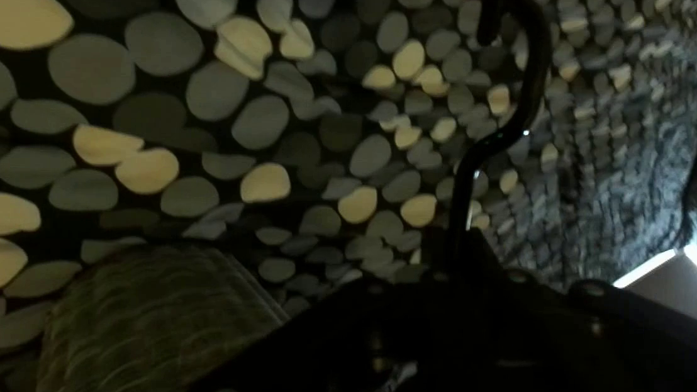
How far away from the viewer does the point at (394,0) sit, in cm? Roughly is fine. 36 centimeters.
How far apart, point to point, are the point at (203,38) and the point at (214,336), in cm? Roughly is fine. 20 centimeters.
How much deeper does the point at (11,321) sit in the image than the point at (214,336), in cm? Roughly is fine. 7 centimeters.
camera distance: the point at (307,67) less than the point at (203,38)? No.
Next, the distance between the point at (607,357) and the point at (11,321). (in cm) Roughly is fine. 45 centimeters.
Does the point at (87,212) appear deeper in the image than the point at (607,357)? Yes.
